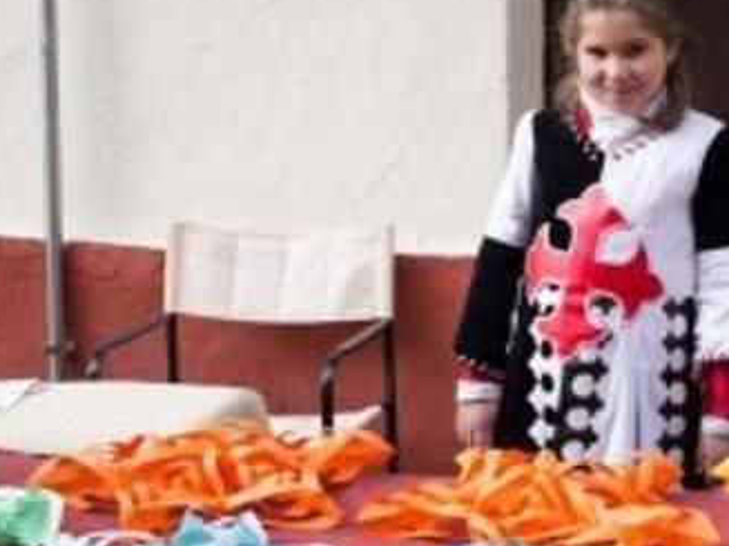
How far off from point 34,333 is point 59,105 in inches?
21.9

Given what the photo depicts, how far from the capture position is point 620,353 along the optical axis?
3.27m

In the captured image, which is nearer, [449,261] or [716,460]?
[716,460]

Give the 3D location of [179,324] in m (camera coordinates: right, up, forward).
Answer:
(-0.44, -0.12, 4.86)

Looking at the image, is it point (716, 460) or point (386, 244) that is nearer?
point (716, 460)

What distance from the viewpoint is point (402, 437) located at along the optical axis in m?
4.68

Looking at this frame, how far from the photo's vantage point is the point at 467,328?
11.2 ft

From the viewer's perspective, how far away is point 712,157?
3253 mm

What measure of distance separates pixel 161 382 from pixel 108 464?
219 centimetres

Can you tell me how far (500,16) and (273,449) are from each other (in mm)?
1907

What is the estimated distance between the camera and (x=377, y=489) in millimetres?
2737

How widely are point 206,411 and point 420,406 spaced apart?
0.72 metres

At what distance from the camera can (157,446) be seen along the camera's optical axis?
2.76 meters

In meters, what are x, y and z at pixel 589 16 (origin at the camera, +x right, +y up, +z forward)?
(0.36, 0.41, 3.15)

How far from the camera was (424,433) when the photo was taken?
15.3ft

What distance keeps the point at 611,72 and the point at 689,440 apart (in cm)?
66

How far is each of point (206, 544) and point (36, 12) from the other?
2.76 meters

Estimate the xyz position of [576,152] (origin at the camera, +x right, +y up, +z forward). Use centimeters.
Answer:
(35, 20, 329)

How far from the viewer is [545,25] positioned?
4697 millimetres

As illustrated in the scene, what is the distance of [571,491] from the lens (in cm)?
249
